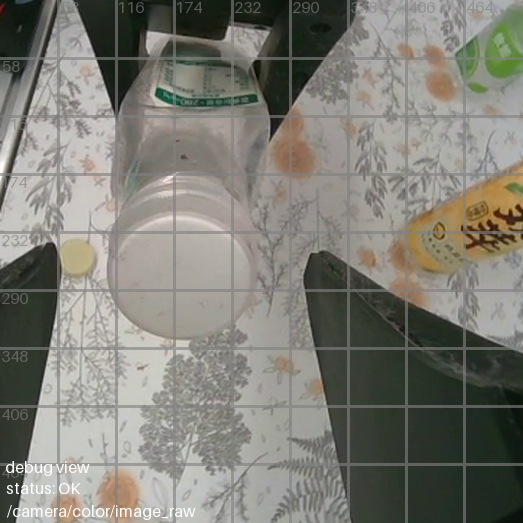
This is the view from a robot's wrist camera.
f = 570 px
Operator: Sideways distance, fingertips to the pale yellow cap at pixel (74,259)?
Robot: left: 3.7 inches
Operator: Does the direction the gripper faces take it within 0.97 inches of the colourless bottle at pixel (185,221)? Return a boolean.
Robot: true
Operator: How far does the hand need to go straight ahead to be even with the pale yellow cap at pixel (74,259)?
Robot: 7.0 inches
